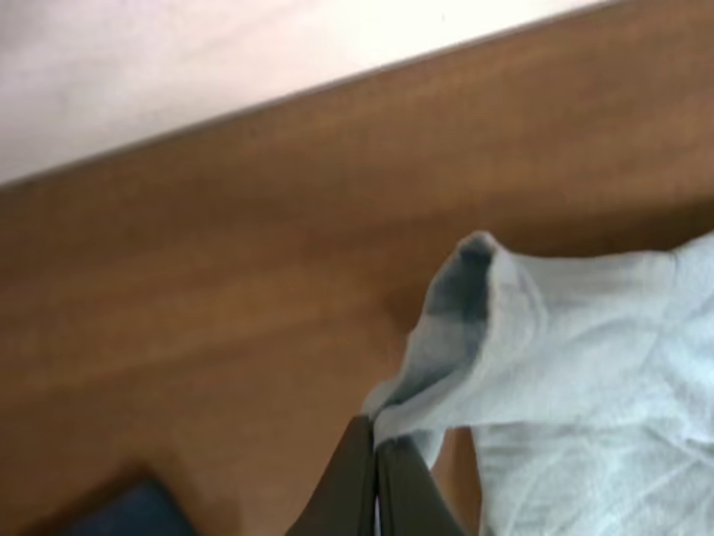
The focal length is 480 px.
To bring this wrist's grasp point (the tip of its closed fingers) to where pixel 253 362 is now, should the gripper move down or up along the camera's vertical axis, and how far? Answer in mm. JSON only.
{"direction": "down", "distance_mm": 27}

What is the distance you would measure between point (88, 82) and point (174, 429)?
8.33 inches

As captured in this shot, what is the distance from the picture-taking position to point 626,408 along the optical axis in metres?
0.270

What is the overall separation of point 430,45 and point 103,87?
20.0 cm

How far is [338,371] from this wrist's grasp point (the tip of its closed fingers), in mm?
213

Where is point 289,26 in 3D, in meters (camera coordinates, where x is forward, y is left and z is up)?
(0.265, 0.037, 0.132)

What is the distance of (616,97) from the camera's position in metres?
0.303

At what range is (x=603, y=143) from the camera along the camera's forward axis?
30.1cm

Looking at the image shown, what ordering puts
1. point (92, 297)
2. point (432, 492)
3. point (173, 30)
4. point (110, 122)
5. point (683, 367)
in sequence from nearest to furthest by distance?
point (432, 492), point (173, 30), point (683, 367), point (110, 122), point (92, 297)

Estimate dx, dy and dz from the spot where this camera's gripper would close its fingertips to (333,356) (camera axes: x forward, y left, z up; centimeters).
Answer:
(21.2, 1.8, -2.2)

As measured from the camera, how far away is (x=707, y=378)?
269 millimetres

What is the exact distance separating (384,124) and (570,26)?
0.141 meters

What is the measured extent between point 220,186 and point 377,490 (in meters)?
0.290

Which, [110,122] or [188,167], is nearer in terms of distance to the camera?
[110,122]

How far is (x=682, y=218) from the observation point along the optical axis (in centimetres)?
28.9

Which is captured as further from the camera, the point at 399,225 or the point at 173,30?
the point at 399,225

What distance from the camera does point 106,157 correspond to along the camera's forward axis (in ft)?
1.127

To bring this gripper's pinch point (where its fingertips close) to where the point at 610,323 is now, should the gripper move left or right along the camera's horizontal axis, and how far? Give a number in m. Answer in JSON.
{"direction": "right", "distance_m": 0.142}

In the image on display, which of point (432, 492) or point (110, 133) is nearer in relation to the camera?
point (432, 492)

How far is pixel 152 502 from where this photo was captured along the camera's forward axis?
29.7 centimetres

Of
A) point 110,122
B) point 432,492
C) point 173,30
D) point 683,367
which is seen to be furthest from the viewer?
point 110,122

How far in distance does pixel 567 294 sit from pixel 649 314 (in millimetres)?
50

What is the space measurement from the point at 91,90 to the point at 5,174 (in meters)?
0.118

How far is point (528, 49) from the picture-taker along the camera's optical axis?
315 millimetres

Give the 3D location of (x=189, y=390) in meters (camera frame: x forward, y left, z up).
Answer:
(0.316, 0.107, -0.079)

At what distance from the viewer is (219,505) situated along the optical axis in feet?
0.999

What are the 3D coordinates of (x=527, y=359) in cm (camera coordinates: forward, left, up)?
(26.8, -9.6, -5.2)
